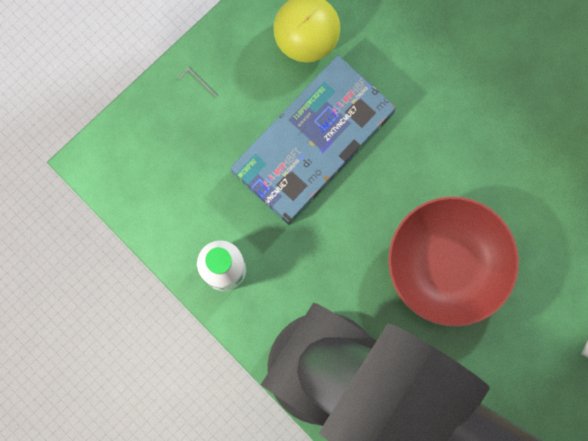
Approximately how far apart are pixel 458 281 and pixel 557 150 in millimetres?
207

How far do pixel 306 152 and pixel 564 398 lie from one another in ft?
1.41

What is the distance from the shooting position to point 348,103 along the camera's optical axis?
4.535 feet

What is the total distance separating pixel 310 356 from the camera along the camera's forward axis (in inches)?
47.12

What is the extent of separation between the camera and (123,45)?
7.305 feet

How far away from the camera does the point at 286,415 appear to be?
213.1 cm

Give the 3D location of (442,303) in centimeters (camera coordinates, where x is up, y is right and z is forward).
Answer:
(-10.1, 18.0, 137.4)

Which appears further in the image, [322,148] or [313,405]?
[322,148]

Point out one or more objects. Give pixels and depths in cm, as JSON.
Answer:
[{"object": "bottle", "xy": [221, 265], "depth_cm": 127.6}, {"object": "box", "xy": [313, 140], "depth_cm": 137.6}]

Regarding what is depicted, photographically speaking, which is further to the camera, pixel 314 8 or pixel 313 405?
pixel 314 8

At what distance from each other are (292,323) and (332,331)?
0.12 metres

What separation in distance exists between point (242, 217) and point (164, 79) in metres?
0.20

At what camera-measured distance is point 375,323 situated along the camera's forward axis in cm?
138.2

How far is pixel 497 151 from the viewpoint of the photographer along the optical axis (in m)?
1.41

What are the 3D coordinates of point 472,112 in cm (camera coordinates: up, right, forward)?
(13.4, 22.3, 141.7)

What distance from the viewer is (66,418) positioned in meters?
2.13

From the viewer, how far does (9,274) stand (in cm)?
216.6
